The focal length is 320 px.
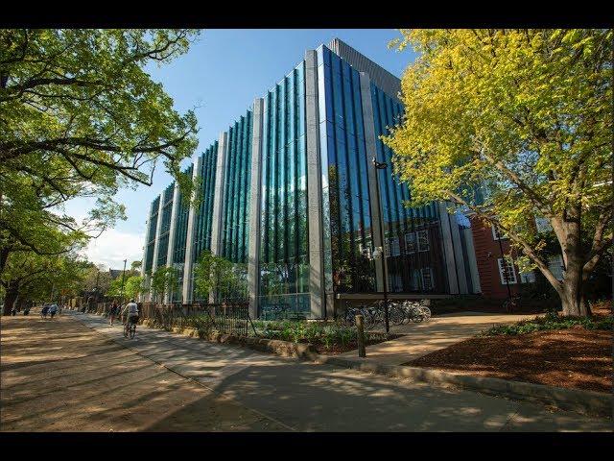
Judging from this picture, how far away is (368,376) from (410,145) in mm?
10703

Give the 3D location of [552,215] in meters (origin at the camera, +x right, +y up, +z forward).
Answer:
(8.23, 0.50, 10.65)

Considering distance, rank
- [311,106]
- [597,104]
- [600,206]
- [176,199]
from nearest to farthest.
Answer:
1. [597,104]
2. [600,206]
3. [311,106]
4. [176,199]

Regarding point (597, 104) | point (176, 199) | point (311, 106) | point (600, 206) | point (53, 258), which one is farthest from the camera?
point (176, 199)

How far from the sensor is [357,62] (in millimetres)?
29547

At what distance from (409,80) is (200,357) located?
14130mm

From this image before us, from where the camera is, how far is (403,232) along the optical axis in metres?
28.4

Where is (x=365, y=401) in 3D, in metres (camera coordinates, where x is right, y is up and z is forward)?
(0.94, -2.77, 5.12)

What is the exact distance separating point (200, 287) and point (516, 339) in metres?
19.7

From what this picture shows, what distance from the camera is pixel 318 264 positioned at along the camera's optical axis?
67.3 ft

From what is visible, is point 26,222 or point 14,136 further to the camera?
point 26,222

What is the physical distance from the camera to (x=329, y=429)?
3.98m

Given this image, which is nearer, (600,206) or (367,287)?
(600,206)

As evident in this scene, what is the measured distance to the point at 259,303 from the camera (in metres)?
24.4

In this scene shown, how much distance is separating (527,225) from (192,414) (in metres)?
15.0

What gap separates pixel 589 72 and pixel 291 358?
1122 cm

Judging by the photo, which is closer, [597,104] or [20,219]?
[597,104]

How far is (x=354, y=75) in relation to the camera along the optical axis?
27062 millimetres

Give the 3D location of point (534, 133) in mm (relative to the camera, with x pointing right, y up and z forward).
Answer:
(7148, 3055, 9945)

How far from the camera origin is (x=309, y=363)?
8.55 metres

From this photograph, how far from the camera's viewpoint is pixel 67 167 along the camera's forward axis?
1453cm

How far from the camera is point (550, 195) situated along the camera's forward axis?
32.4ft

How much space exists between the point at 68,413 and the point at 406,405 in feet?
16.7
